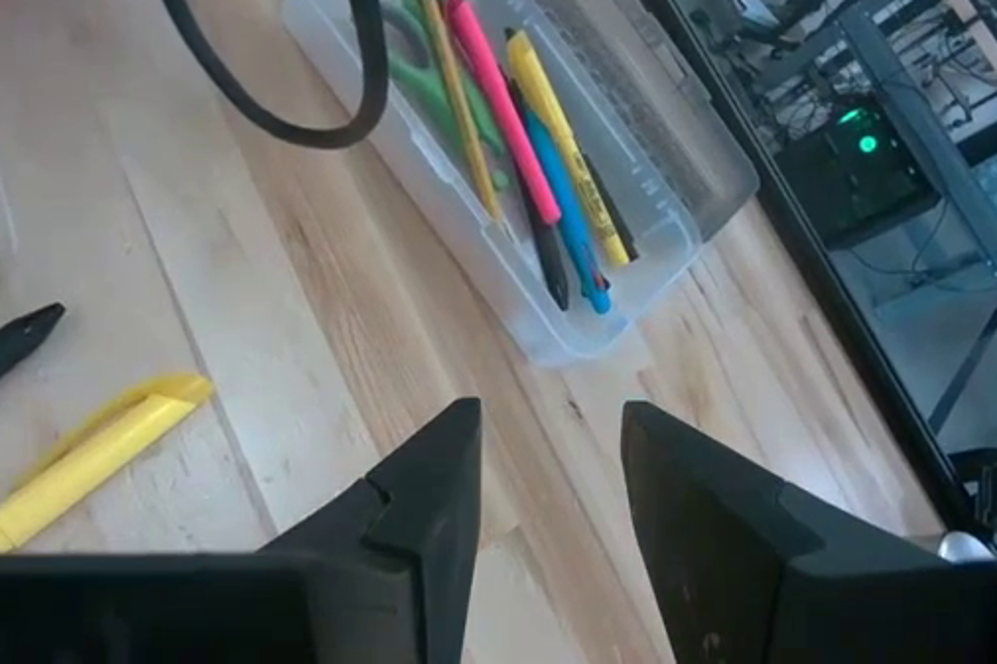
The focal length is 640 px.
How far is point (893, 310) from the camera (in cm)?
291.4
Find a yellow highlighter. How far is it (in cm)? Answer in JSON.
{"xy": [152, 406], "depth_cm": 18.4}
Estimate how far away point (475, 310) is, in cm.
28.7
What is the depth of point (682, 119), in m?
0.45
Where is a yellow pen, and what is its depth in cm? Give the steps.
Pixel: (525, 64)
Edges: (509, 30), (618, 266)
Size in pixels = sqrt((618 - 509)^2 + (266 - 30)^2) = 260 px
Real size: about 14.1 cm
Depth = focal length * real size / size in pixels = 640 * 14.1 / 260 = 34.7 cm
